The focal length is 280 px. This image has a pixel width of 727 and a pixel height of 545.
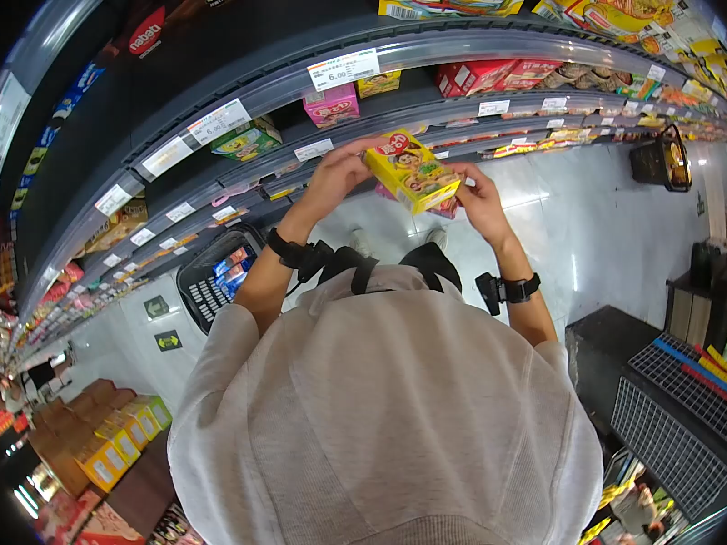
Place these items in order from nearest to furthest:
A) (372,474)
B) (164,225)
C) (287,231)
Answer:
(372,474), (287,231), (164,225)

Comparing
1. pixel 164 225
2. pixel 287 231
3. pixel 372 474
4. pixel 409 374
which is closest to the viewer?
pixel 372 474

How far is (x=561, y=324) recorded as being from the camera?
1667 millimetres

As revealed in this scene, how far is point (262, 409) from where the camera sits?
187 mm

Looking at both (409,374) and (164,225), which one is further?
(164,225)

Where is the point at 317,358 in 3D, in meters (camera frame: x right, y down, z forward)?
(-0.039, 0.072, 0.226)

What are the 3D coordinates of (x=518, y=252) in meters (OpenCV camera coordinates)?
(0.233, -0.030, 0.374)

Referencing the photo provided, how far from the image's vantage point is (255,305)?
0.380 metres

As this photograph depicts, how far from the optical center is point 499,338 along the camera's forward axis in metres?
0.291

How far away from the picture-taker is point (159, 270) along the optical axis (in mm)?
1503

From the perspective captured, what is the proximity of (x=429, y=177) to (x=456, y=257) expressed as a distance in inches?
52.52

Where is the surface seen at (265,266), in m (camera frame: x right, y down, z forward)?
(-0.139, -0.008, 0.380)

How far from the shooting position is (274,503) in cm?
12.2

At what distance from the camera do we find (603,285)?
162.3 centimetres

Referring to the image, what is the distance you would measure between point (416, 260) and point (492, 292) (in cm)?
40.8

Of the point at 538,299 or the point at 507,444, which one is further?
the point at 538,299

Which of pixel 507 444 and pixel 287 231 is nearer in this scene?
pixel 507 444

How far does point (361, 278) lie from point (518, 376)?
0.346 m

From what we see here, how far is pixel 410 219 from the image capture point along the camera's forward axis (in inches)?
58.37

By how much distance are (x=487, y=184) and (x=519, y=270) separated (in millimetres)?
142

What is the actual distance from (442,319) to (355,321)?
10.8 cm

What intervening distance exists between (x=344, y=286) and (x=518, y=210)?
1.482m

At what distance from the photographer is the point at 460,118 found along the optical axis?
655mm
